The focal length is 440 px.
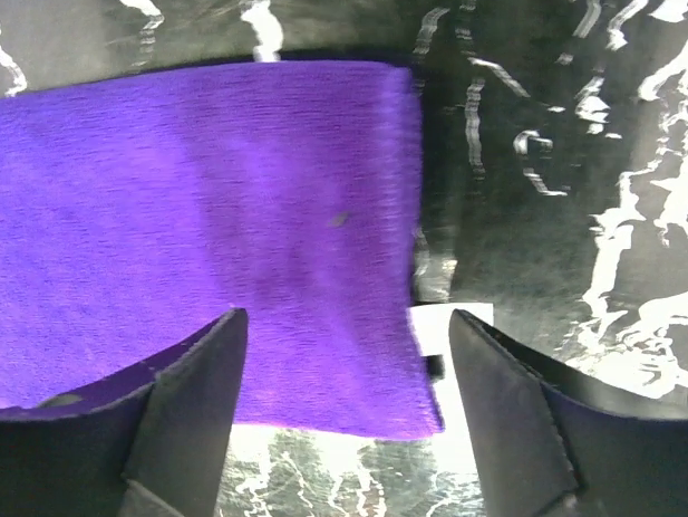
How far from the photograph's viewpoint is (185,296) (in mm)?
163

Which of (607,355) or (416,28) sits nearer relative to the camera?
(416,28)

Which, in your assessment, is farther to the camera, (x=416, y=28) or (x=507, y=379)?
(x=416, y=28)

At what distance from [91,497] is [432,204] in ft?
0.37

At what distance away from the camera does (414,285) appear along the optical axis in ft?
0.52

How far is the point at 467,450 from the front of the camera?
195 mm

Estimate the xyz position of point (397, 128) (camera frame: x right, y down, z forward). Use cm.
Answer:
(1.4, -3.4, 11.6)

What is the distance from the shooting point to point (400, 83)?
0.11 metres

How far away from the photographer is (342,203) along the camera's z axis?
12.9cm

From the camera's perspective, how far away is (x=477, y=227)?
141 mm

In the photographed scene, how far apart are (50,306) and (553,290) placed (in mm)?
198

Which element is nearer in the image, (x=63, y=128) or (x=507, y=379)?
(x=507, y=379)

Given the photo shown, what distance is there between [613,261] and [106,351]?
7.91 inches

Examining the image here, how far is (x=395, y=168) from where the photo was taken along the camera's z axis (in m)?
0.12

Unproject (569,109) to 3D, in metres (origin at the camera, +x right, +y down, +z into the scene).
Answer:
(0.062, -0.041, 0.118)

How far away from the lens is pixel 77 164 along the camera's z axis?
0.14 meters

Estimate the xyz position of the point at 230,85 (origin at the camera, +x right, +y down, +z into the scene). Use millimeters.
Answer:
(-31, -48, 121)

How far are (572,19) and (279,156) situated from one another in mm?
84

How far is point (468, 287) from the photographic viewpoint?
6.01 inches

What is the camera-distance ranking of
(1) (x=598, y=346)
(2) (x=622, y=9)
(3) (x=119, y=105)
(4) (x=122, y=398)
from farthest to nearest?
(1) (x=598, y=346) > (3) (x=119, y=105) > (2) (x=622, y=9) > (4) (x=122, y=398)

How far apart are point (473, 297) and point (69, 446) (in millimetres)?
128

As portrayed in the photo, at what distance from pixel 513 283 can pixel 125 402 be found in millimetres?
122

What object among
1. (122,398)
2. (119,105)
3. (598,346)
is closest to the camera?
(122,398)
